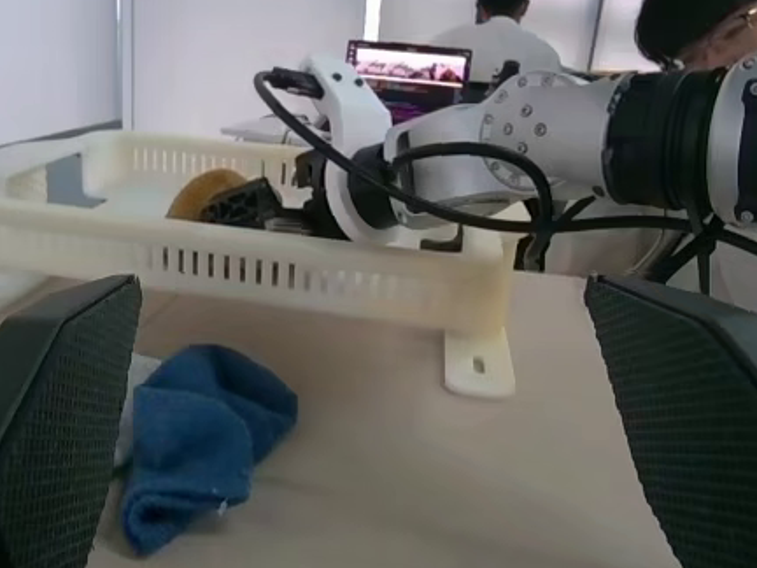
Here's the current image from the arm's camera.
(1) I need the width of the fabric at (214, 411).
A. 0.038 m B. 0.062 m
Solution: B
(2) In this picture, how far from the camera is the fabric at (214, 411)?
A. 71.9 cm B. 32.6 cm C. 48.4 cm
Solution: B
